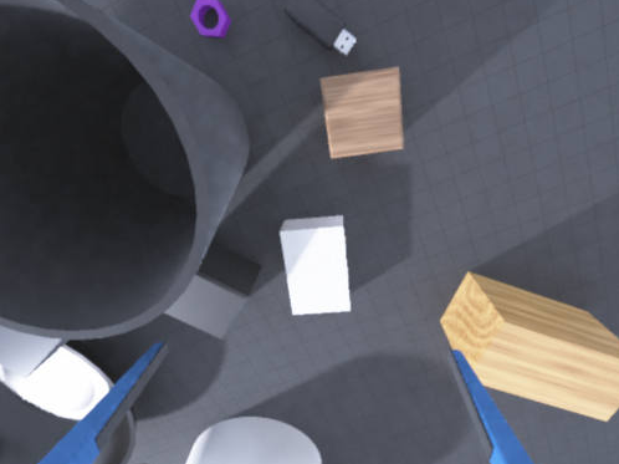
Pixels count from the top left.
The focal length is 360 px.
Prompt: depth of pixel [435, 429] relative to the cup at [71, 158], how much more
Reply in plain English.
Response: My estimate is 3.3 in.

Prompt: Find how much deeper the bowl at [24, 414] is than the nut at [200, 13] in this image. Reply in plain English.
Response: The bowl at [24, 414] is farther by 3.6 in.

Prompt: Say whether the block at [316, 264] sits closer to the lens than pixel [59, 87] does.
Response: no

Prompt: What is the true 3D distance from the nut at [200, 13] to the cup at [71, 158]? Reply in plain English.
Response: Roughly 3.1 in.

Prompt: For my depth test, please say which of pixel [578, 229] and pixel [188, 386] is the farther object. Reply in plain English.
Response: Looks like pixel [188, 386].

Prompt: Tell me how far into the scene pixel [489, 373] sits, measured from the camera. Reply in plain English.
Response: Looks like 6.2 in.

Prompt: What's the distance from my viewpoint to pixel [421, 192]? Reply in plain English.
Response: 7.0 in.

